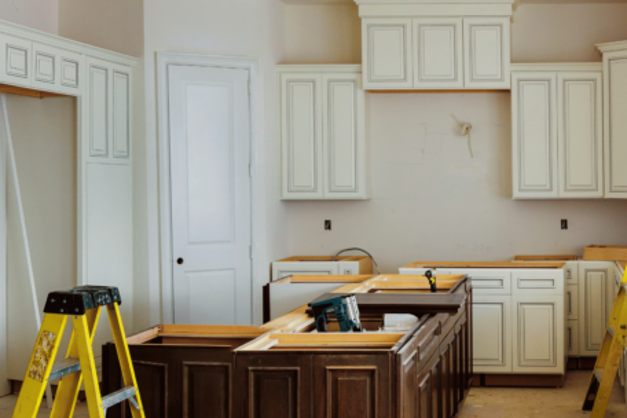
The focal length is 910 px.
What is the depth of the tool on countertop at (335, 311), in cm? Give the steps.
Edge pixels: (307, 312), (359, 312)
Real span ≈ 25.6 cm
Span in pixels = 359 - 307 = 52 px
Distance = focal length · real span / span in pixels = 910 · 25.6 / 52 = 448.0 cm
